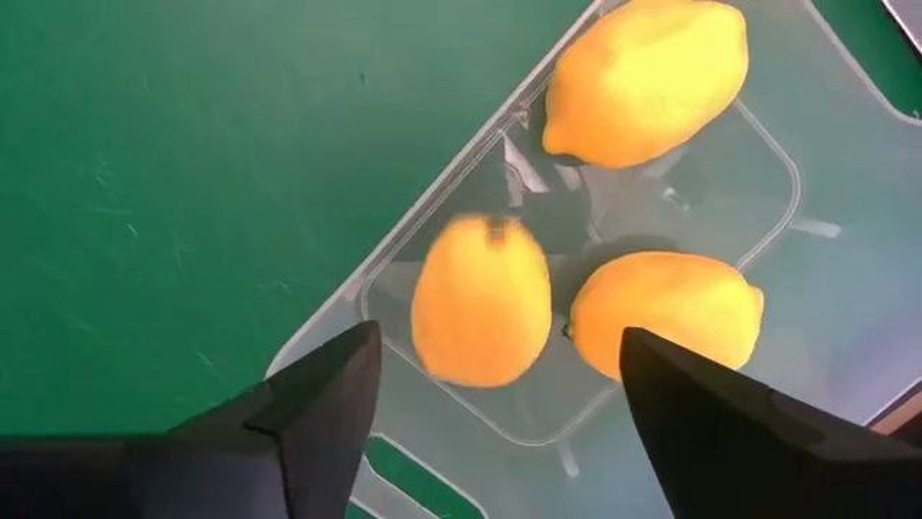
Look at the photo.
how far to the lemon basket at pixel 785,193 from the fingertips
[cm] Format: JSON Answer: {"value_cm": 15.8}
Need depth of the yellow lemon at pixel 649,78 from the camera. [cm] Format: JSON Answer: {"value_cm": 13.2}
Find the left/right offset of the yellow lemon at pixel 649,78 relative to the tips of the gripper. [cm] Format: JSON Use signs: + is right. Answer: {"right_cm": 4.2}
